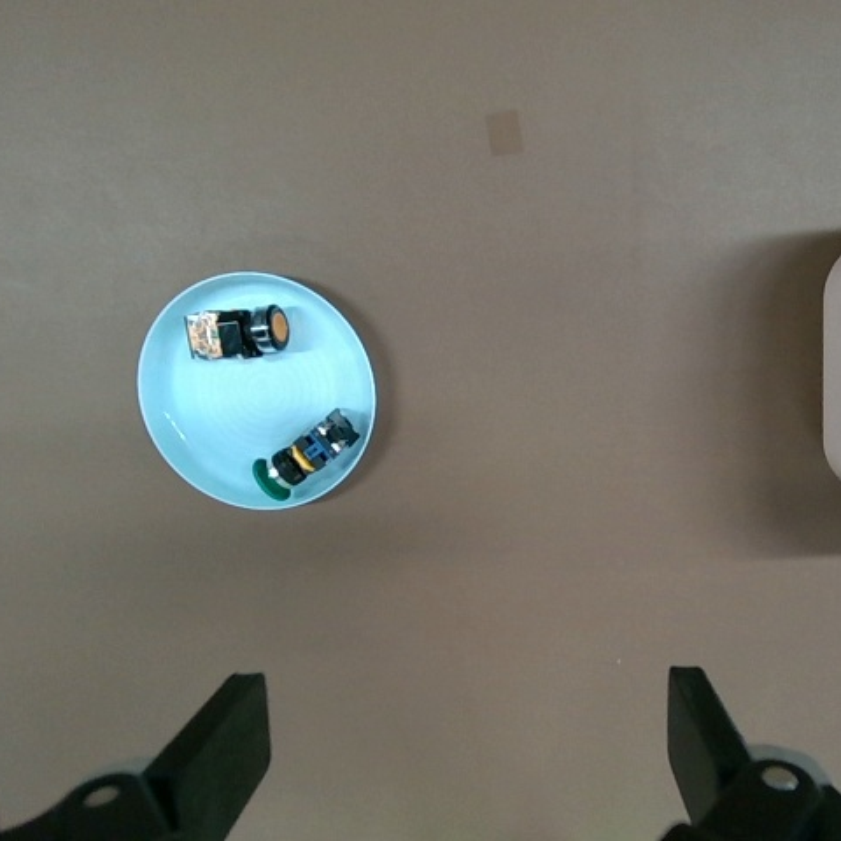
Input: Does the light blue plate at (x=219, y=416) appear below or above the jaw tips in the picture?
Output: Above.
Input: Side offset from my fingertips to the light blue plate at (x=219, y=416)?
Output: 8.9in to the left.
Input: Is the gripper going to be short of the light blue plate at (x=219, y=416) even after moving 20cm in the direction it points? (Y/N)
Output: Y.
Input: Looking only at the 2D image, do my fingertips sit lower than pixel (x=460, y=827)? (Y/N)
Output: N.
